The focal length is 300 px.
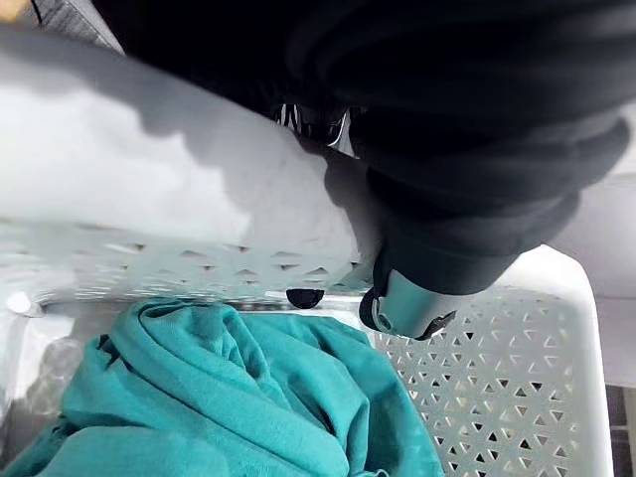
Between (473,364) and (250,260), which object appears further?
(473,364)

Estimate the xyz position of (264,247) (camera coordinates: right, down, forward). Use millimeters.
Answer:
(-12, 0, 61)

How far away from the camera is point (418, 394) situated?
211 millimetres

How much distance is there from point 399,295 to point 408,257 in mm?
15

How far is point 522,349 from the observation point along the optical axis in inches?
6.90

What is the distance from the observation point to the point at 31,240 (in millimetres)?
53

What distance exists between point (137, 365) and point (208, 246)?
0.094m

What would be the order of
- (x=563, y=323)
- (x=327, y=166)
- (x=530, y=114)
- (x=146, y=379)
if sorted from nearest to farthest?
1. (x=530, y=114)
2. (x=327, y=166)
3. (x=146, y=379)
4. (x=563, y=323)

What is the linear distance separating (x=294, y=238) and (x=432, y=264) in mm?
32

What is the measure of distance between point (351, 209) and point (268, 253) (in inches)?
0.80

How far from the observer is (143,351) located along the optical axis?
120 mm

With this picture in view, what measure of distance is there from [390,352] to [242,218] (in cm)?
20.1

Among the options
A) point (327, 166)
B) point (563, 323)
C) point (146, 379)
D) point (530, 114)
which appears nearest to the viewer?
point (530, 114)

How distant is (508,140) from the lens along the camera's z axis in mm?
44

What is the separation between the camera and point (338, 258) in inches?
2.86

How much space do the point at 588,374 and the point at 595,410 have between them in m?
0.018

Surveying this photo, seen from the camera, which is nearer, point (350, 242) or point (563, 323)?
point (350, 242)

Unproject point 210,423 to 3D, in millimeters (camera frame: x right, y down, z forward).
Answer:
(-39, 59, 102)

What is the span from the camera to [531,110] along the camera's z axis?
0.132 ft

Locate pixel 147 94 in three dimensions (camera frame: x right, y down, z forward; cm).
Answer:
(-2.5, -2.1, 4.2)

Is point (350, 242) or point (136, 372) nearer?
point (350, 242)

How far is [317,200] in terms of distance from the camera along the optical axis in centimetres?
6.0

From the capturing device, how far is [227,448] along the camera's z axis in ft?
0.329
